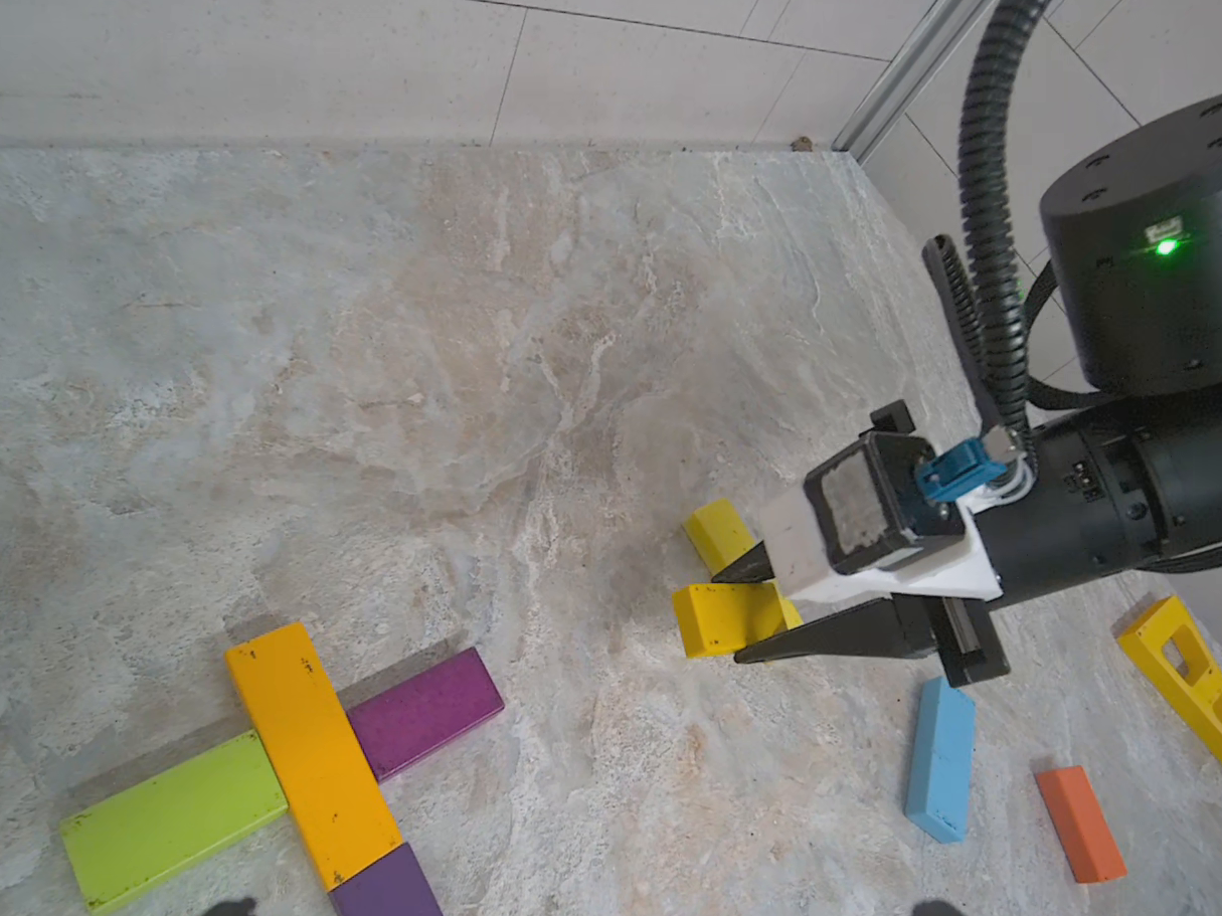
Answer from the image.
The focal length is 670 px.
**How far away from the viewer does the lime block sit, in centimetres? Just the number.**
21.8

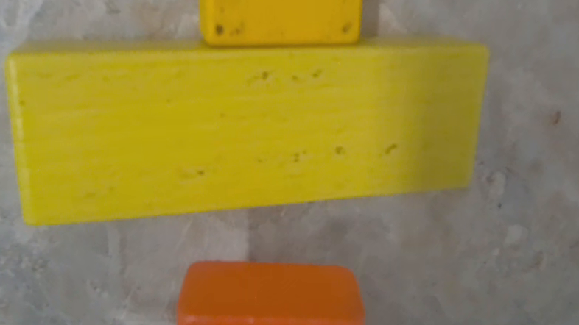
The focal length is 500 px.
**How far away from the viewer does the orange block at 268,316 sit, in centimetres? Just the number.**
7.7

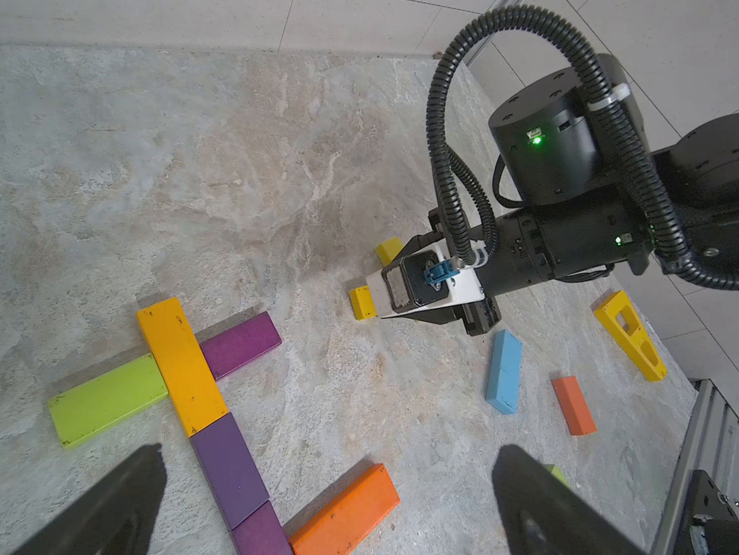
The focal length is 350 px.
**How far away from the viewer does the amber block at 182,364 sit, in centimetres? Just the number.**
24.1

